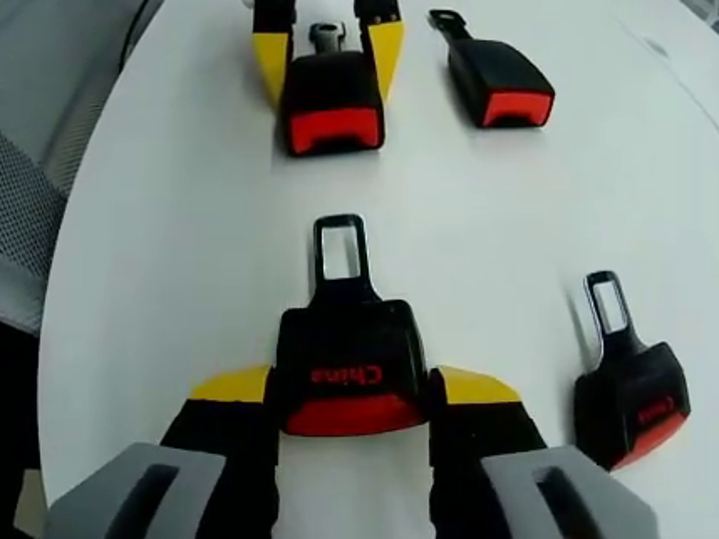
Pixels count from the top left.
Question: I need the actual distance from point (248, 15) to point (310, 169), not the on-screen one. Give it in inches. No need to be exact. Just the number.
Answer: 8

Question: Which has more distance from the camera: point (195, 322) or point (248, 15)?
Answer: point (248, 15)

Question: Check whether the distance from the camera to point (310, 169) exceeds 10in. (Y/N)
Answer: N

